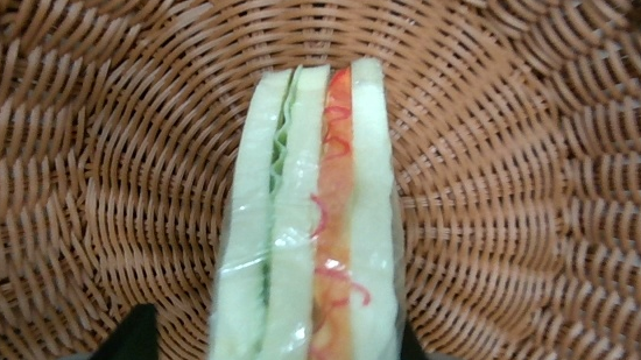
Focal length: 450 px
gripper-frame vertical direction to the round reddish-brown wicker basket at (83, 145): up
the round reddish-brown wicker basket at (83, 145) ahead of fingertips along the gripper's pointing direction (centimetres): 5
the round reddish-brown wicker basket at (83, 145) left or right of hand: left
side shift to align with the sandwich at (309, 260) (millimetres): 13 right
